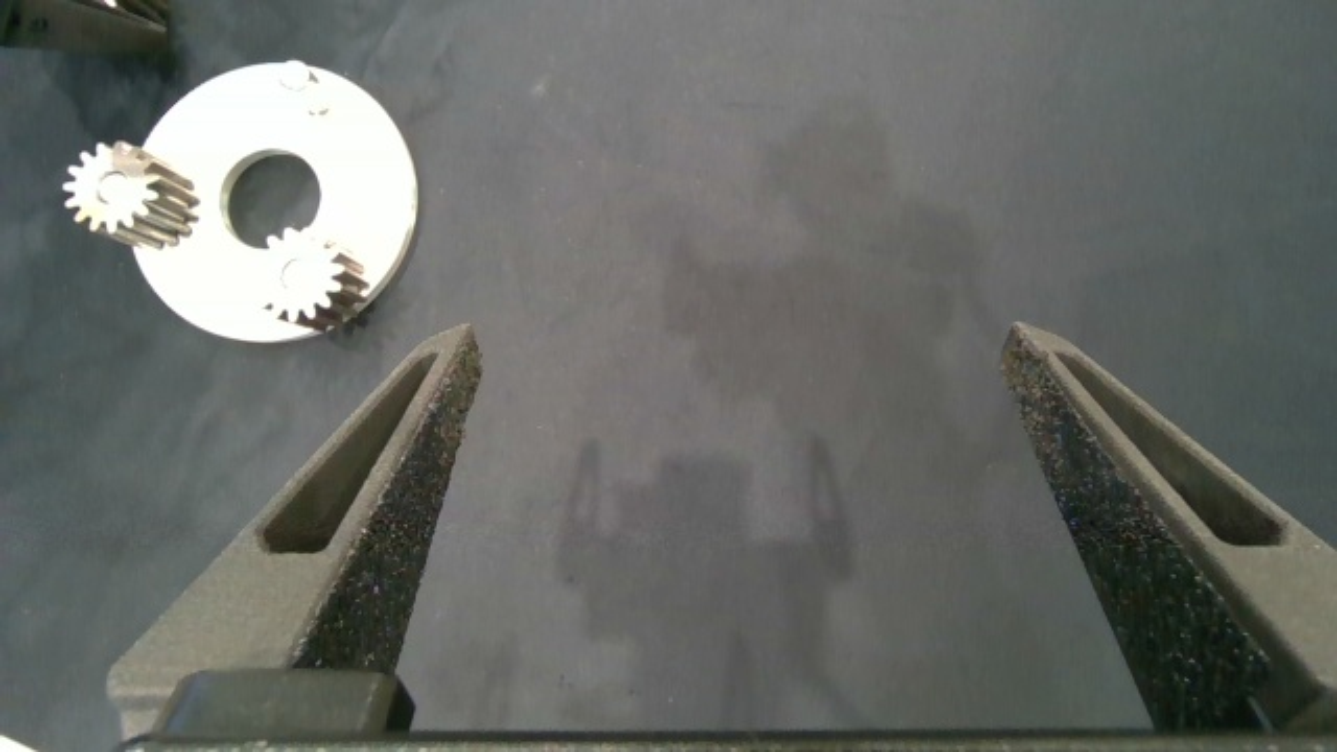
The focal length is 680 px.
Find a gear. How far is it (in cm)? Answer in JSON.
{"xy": [132, 197], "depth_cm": 30.2}
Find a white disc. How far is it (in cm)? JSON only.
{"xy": [262, 113], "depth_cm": 32.9}
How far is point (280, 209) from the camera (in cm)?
33.3
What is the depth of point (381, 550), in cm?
8.5
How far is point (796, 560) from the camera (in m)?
0.311
